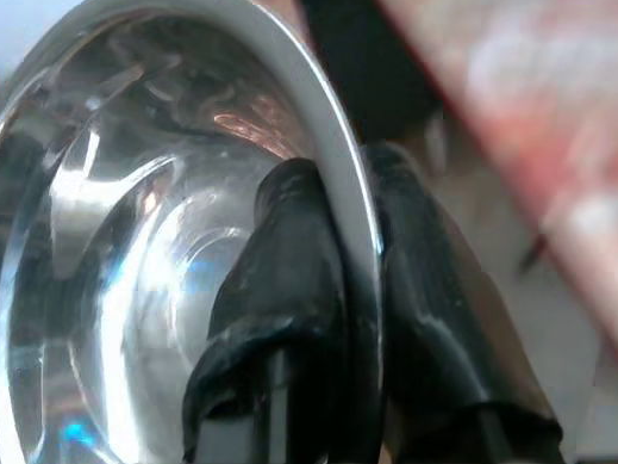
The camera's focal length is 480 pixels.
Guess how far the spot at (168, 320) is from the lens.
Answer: 0.137 m.
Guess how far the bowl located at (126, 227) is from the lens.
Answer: 0.144 m.
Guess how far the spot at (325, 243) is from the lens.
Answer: 0.061 m.
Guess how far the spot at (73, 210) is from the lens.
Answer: 0.146 m.
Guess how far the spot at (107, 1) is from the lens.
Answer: 0.102 m.
